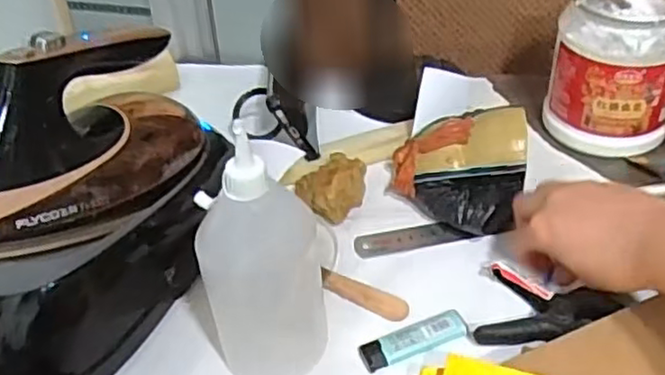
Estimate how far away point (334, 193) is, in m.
0.576
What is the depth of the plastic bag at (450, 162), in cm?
56.4
